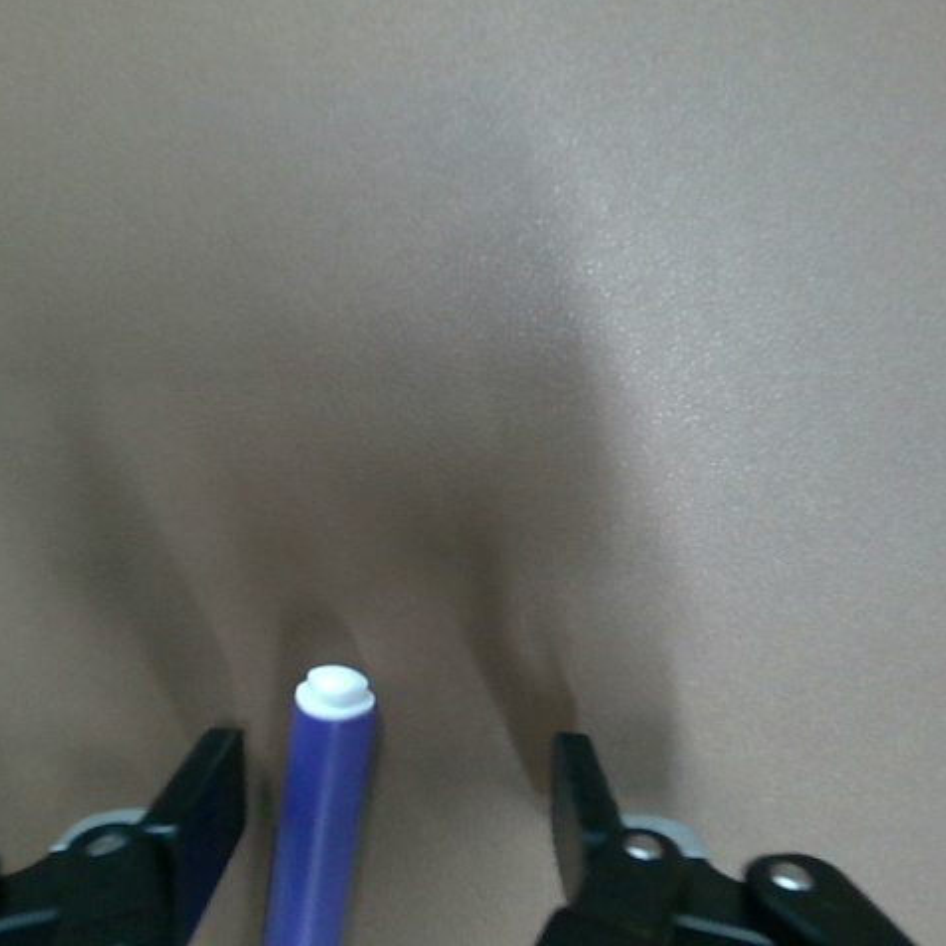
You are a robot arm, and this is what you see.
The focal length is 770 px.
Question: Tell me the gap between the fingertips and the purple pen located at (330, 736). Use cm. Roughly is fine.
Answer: approx. 3 cm

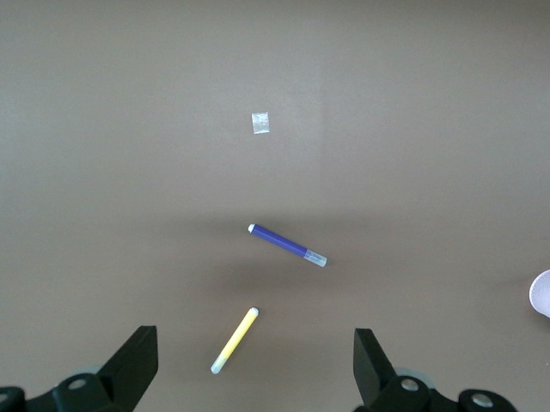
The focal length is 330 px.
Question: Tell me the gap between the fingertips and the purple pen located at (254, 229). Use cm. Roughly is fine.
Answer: approx. 36 cm

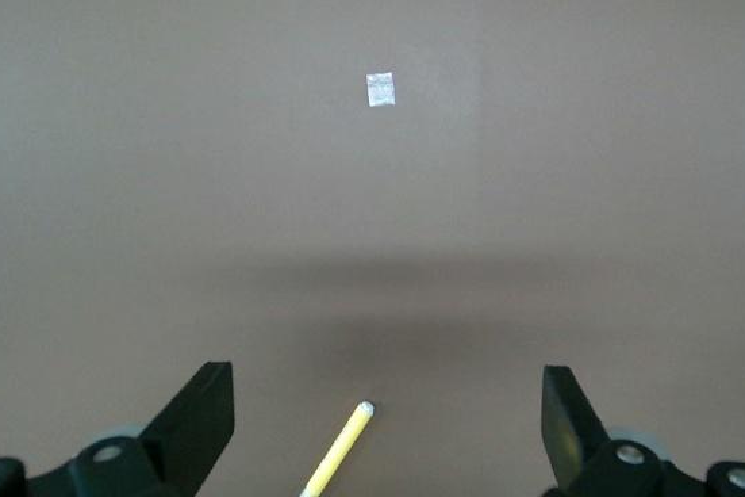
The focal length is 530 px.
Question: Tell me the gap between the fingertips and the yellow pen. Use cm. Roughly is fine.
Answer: approx. 36 cm

